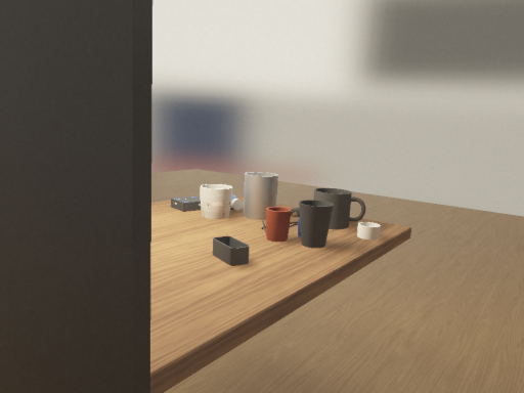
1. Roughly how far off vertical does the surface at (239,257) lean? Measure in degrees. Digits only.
0
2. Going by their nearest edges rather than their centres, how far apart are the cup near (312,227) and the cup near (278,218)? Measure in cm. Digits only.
2.1
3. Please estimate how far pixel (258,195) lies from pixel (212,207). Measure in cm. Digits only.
11.6
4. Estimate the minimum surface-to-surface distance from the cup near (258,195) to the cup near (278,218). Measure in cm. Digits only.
14.5
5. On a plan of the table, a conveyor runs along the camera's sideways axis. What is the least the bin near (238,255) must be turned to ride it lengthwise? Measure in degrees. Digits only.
56
